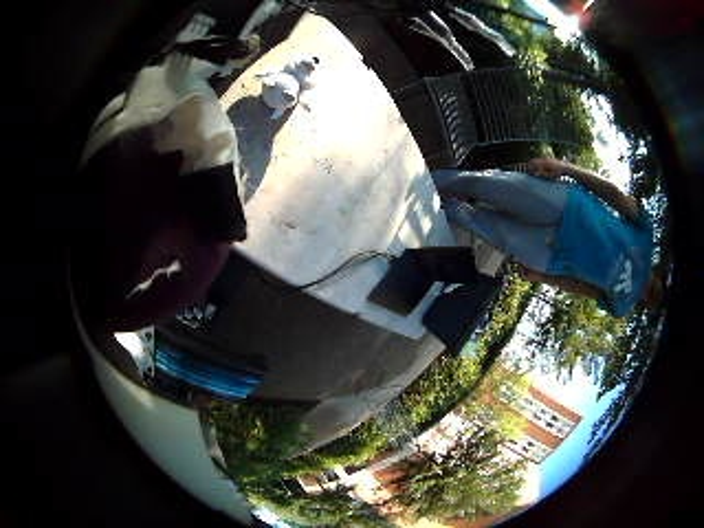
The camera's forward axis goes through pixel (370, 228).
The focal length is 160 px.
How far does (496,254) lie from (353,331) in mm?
3522

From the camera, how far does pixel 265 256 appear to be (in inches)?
14.52

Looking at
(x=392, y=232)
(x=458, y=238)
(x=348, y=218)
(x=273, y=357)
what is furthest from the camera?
(x=458, y=238)

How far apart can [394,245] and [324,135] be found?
41.4 centimetres

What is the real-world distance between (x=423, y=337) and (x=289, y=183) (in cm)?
287.8

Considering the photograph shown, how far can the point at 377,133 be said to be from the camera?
414mm

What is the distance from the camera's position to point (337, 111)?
33.6cm

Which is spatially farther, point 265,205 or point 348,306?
point 348,306

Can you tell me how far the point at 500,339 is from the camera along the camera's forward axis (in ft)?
11.01

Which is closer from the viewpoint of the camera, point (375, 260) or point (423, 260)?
point (375, 260)

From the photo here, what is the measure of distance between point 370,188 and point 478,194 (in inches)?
22.09

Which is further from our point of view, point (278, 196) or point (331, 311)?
point (331, 311)

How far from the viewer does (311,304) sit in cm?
107.9

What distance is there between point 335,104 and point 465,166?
62.18 inches

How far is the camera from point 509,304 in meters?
3.50

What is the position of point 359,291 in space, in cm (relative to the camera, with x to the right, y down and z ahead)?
(-2.8, 16.9, 57.8)

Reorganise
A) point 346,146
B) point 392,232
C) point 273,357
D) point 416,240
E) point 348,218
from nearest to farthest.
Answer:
point 346,146 < point 348,218 < point 392,232 < point 416,240 < point 273,357

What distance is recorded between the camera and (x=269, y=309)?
0.91 m

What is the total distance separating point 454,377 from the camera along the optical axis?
298.8cm

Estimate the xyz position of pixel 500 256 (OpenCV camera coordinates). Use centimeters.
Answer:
(331.2, 30.6, 342.0)

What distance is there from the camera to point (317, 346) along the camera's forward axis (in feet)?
4.02

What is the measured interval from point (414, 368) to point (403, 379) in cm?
32.9

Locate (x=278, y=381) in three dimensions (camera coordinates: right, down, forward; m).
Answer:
(-0.812, 1.252, 1.093)
